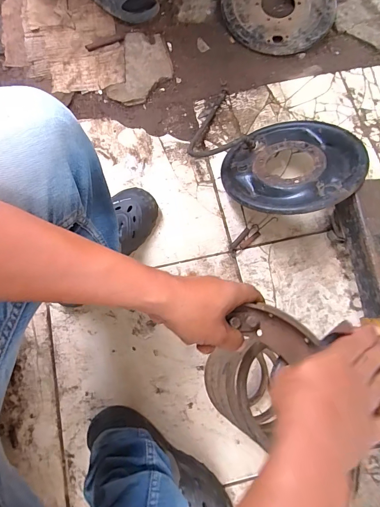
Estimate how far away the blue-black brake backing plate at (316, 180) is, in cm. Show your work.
Edges: (220, 168), (368, 167)
Physical size ≈ 30.6 cm
Size in pixels = √((368 - 220)² + (168 - 167)²) = 148 px
Focal length ≈ 320 px
Distance from the camera = focal length × physical size / size in pixels = 320 × 30.6 / 148 = 66.2 cm
